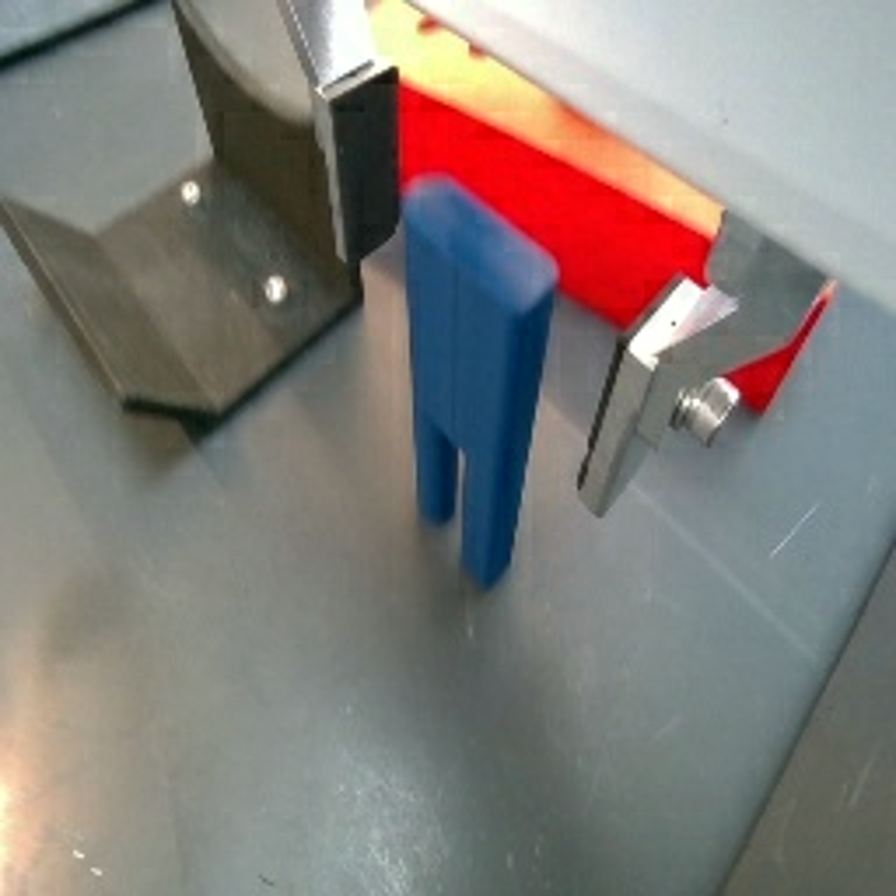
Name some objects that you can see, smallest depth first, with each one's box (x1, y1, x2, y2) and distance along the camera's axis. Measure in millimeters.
blue plastic block: [402, 178, 556, 588], 117 mm
red object: [382, 4, 826, 413], 227 mm
black metal bracket: [0, 0, 399, 420], 248 mm

